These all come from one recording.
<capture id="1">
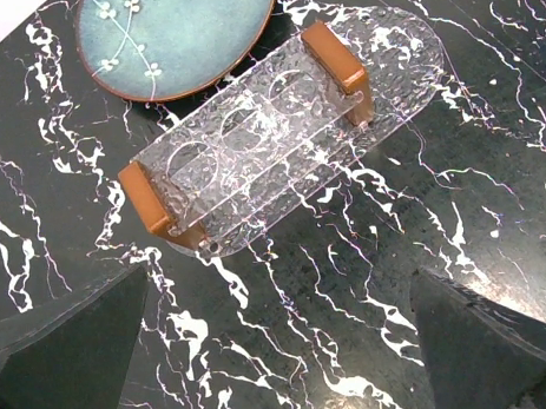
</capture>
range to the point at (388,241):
0.363 m
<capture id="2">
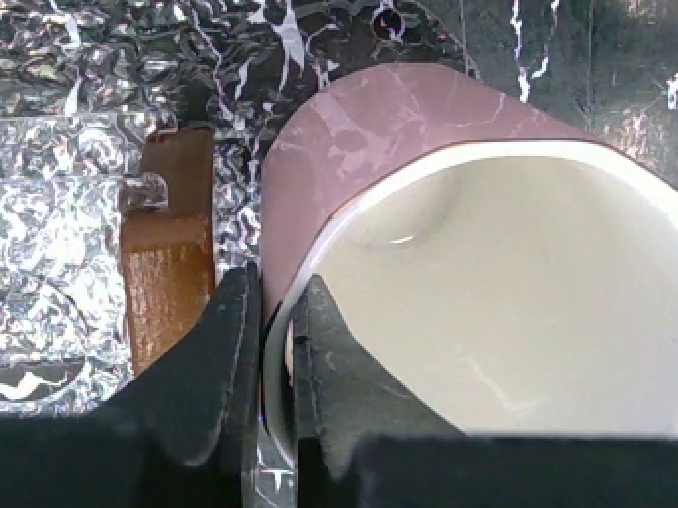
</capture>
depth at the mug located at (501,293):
0.206 m
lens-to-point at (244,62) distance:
0.222 m
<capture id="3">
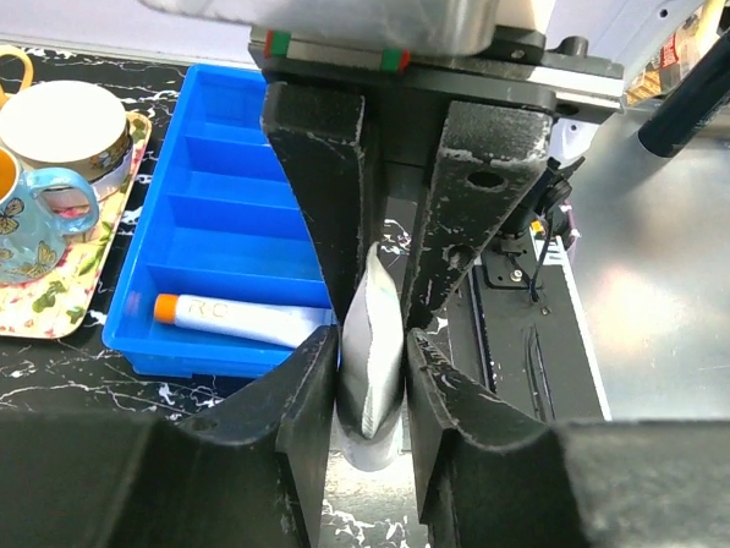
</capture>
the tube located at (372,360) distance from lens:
0.117 m
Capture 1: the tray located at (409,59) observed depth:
0.396 m
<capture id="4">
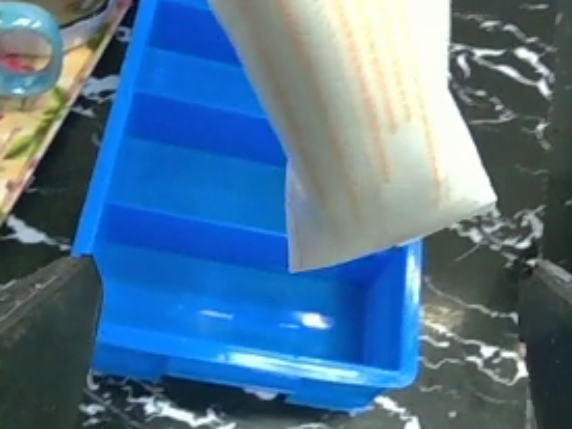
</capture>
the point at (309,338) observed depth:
0.536 m
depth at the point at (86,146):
0.573 m
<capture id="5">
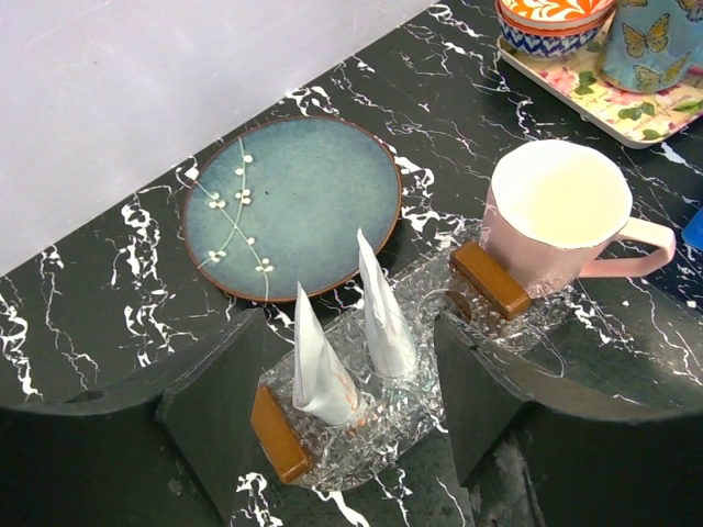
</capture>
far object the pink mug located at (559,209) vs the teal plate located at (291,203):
the teal plate
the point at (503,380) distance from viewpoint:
0.086 m
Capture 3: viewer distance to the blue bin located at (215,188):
0.567 m
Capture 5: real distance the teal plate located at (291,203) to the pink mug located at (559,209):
0.253 m
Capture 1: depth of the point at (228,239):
0.396 m
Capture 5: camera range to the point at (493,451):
0.087 m
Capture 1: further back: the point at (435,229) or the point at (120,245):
the point at (120,245)
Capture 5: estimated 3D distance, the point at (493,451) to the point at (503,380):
0.015 m
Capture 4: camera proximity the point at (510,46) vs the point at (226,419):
the point at (226,419)
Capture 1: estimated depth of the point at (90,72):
0.453 m
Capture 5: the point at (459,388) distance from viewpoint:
0.115 m
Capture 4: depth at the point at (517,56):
0.695 m
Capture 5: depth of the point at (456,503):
0.298 m
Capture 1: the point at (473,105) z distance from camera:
0.372 m
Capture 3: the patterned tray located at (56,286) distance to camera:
0.480 m
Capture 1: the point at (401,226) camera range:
0.363 m
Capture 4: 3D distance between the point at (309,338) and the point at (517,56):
0.329 m
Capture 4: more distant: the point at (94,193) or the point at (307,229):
the point at (94,193)
